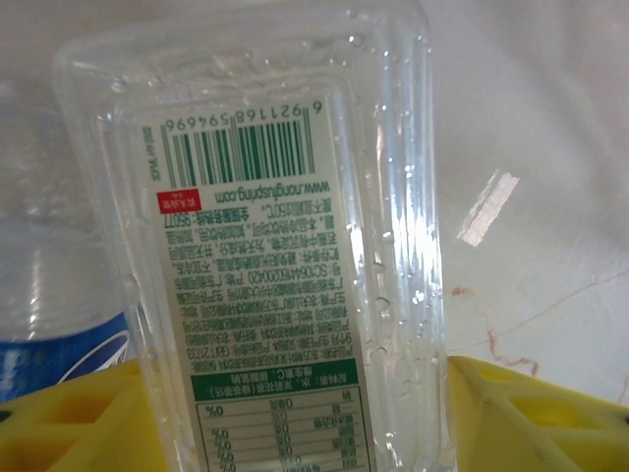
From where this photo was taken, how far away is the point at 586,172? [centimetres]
Estimated at 11.8 cm.
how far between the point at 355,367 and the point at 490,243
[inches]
3.1 in
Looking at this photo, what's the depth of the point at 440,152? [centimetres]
It's about 11.9 cm away.
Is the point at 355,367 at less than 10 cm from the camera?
yes
